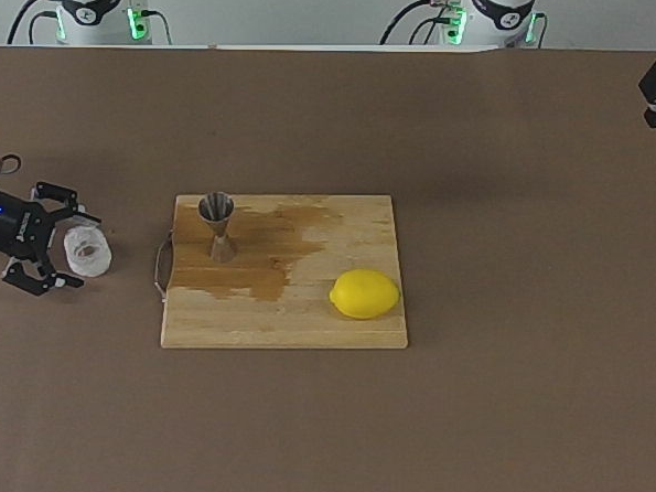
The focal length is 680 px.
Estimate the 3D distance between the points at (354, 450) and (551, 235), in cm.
44.0
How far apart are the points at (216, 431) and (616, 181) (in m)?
0.724
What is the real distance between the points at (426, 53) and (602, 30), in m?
1.099
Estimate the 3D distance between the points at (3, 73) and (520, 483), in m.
1.036
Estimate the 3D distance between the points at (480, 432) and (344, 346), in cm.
19.8
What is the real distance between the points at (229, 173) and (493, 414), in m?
0.516
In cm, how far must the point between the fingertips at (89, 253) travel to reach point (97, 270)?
2.7
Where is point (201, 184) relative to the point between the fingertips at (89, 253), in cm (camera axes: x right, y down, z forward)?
14.4, -9.5, 11.0
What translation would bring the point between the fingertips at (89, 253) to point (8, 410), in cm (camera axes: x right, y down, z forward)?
-7.4, 18.8, -10.3
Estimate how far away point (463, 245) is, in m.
1.011
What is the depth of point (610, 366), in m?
0.899
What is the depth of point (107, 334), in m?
0.919
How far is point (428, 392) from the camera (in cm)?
87.7
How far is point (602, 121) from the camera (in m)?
1.148
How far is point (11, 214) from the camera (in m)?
0.869
